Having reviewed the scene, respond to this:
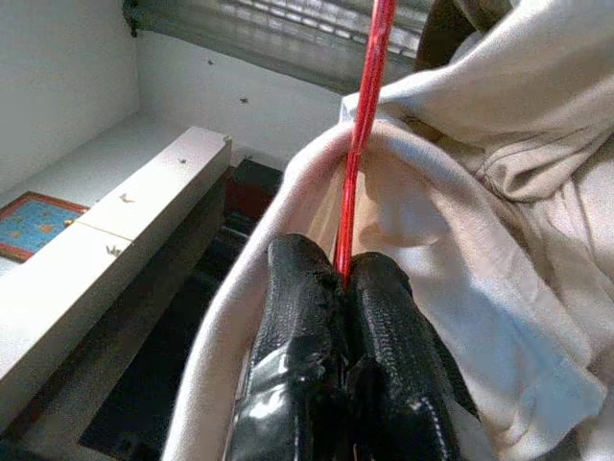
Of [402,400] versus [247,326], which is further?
[247,326]

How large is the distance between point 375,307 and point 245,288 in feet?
0.158

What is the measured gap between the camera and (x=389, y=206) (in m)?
0.128

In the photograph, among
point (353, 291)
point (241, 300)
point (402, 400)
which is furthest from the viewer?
point (241, 300)

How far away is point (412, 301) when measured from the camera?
2.93 inches

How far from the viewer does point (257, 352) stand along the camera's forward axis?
0.064 meters

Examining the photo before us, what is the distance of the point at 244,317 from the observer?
108 millimetres

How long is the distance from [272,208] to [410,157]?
43 mm

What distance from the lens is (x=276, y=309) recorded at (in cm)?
6.8

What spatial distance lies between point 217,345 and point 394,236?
6.8 centimetres

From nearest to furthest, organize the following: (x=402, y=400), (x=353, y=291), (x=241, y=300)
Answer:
(x=402, y=400)
(x=353, y=291)
(x=241, y=300)

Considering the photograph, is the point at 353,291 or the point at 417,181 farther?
the point at 417,181

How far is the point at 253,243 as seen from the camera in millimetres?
113

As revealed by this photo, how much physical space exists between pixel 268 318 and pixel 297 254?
20 mm

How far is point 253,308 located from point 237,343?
0.010m

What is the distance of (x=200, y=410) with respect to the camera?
0.335 feet

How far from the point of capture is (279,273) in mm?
79

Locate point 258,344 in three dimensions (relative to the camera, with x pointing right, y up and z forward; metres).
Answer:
(-0.008, -0.020, 0.065)

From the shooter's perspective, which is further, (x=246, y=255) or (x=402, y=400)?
(x=246, y=255)

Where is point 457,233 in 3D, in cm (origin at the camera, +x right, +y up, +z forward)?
(4.6, -0.2, 11.6)

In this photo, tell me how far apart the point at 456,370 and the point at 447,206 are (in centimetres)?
6.0

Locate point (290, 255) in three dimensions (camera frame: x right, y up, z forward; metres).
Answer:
(-0.003, -0.006, 0.084)

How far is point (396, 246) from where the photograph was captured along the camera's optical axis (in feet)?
0.443
